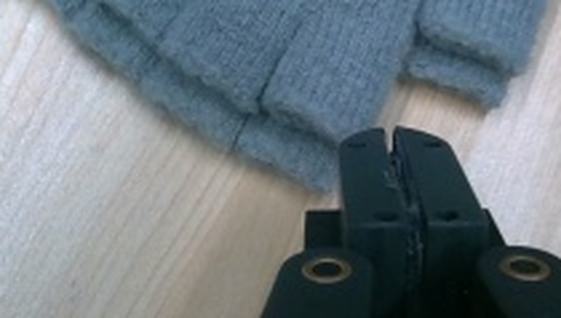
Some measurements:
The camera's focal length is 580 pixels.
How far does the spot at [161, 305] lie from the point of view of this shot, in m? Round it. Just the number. 0.13
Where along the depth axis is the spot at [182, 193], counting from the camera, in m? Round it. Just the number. 0.13
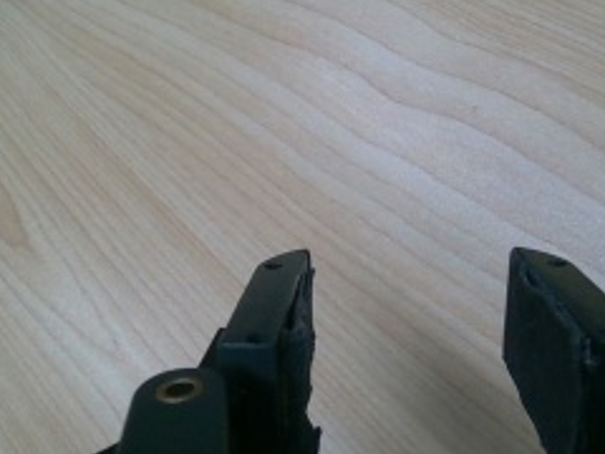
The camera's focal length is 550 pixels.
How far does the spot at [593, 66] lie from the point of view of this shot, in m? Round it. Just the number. 0.15
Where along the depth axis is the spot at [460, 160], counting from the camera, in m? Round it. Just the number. 0.15
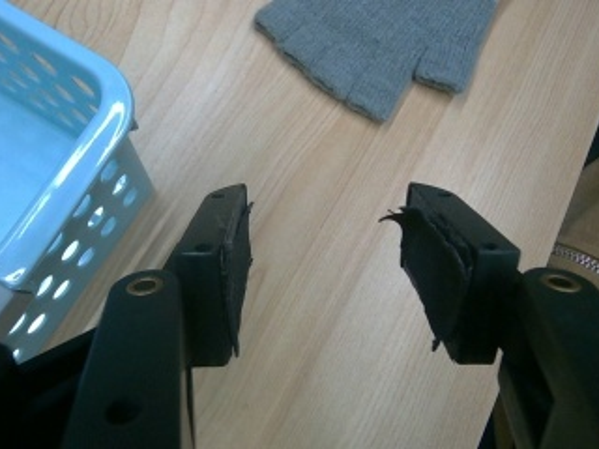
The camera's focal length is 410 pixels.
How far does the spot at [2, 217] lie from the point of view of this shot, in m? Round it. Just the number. 0.18
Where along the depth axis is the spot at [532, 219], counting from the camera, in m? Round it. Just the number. 0.21
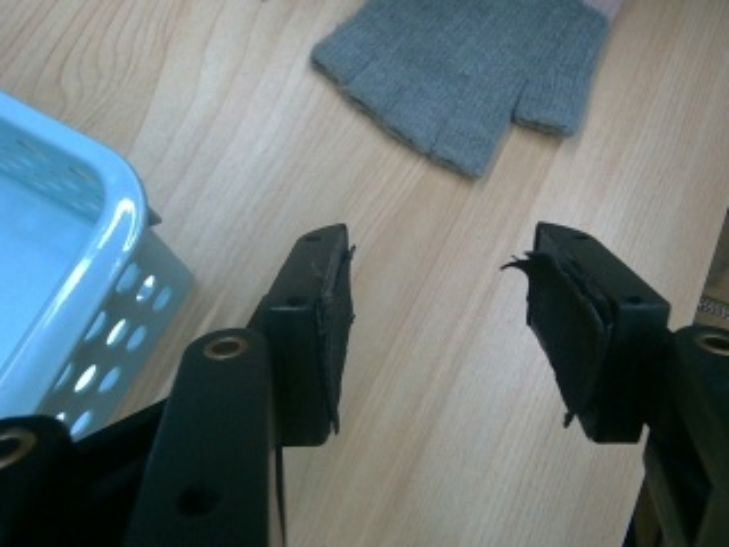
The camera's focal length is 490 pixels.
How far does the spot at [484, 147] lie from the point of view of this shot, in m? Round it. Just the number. 0.21
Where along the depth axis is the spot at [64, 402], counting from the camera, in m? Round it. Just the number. 0.14
